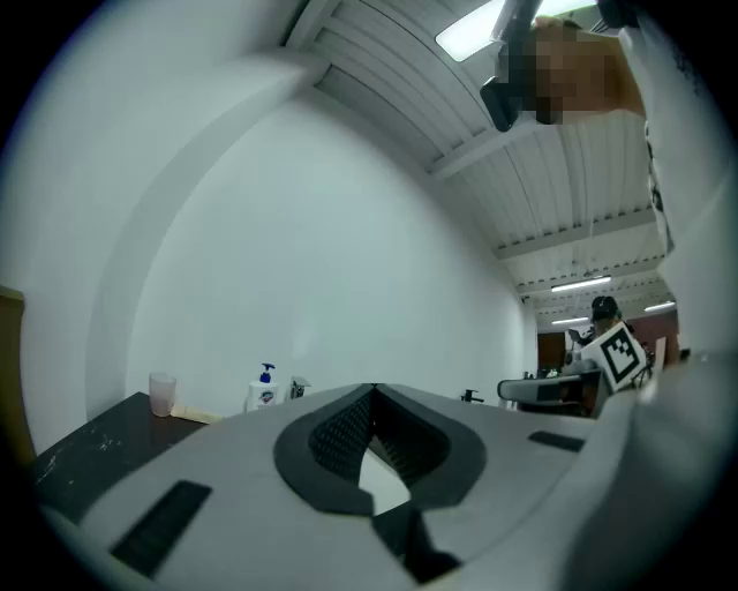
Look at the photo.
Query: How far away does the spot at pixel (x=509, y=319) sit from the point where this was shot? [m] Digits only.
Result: 2.099
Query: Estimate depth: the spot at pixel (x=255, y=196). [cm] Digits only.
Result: 55.7
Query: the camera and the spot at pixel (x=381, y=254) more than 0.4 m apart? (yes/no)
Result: Yes
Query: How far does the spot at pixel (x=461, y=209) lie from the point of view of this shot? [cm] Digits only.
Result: 165.7
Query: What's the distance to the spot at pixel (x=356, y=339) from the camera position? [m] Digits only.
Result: 0.721
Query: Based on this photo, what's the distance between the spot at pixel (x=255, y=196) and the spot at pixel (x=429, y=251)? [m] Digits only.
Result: 1.035
